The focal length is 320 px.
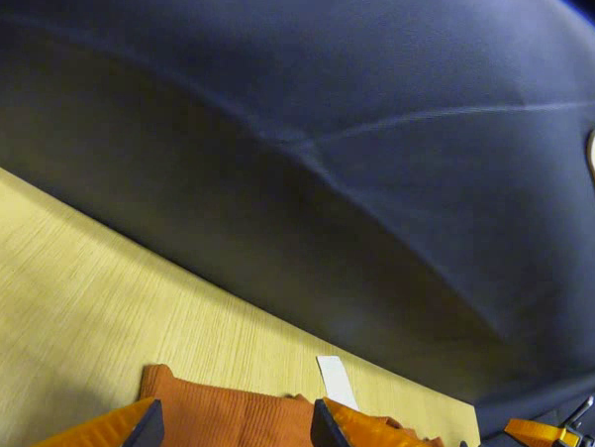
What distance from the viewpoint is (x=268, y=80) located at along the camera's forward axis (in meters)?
0.145

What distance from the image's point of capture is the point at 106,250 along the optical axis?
0.767 feet

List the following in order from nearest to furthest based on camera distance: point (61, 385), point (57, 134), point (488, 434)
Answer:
point (61, 385) → point (57, 134) → point (488, 434)

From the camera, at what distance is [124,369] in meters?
0.171

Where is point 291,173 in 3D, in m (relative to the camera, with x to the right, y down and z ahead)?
(-0.003, -0.033, 0.186)

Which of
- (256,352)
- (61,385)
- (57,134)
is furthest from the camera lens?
(256,352)

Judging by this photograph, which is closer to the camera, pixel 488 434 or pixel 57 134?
pixel 57 134

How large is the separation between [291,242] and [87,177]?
0.560ft

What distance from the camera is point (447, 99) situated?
14.3 centimetres

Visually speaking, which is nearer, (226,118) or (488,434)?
(226,118)

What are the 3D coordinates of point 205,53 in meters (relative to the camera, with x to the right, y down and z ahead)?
(-0.041, -0.101, 0.135)

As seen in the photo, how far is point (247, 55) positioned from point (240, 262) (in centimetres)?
18.2

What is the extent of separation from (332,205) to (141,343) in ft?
0.574

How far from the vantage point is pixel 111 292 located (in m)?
0.209

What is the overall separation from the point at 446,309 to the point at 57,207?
37.3 centimetres

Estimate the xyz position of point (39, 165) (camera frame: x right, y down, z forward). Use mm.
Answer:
(-214, -71, 202)

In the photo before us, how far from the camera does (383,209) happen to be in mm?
196

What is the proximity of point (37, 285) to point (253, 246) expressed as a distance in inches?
6.71

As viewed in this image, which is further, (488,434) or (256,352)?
(488,434)

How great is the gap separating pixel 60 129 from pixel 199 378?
0.242 m

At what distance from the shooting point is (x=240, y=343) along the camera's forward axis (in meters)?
0.258

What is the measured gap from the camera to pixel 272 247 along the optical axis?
0.238m

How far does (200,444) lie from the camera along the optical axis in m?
0.155
